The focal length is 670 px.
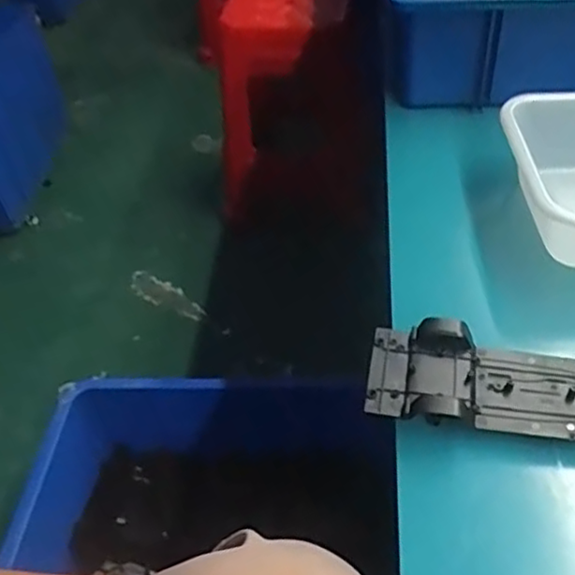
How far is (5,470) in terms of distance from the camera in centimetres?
135.6

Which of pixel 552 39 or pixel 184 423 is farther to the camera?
pixel 184 423

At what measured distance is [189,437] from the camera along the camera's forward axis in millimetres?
1030

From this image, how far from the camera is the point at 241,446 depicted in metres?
1.041

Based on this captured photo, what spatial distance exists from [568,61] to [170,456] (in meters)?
0.772

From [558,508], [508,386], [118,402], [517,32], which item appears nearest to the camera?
[558,508]

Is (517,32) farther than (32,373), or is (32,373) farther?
(32,373)

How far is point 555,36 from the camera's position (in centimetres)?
62.1

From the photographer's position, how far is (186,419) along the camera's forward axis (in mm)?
1013

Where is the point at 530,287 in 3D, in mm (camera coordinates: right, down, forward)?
(212, 0, 565)

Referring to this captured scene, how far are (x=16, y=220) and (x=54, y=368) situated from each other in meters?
0.463

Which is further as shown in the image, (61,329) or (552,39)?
(61,329)

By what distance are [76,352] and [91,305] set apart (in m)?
0.105

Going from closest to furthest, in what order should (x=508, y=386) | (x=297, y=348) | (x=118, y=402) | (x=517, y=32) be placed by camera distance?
(x=508, y=386) < (x=517, y=32) < (x=118, y=402) < (x=297, y=348)

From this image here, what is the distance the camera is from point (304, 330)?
137.3 centimetres

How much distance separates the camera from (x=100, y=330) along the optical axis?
57.82 inches

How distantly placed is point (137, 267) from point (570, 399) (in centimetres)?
136.5

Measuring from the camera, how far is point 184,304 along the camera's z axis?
1516 mm

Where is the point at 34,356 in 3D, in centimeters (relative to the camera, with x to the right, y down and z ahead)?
(-52.8, 15.2, 149.0)

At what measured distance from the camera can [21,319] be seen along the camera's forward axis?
59.86 inches

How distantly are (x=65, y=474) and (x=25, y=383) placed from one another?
0.469m

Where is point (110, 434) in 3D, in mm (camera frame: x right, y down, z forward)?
(-262, 223, 1032)

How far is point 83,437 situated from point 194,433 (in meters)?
0.162
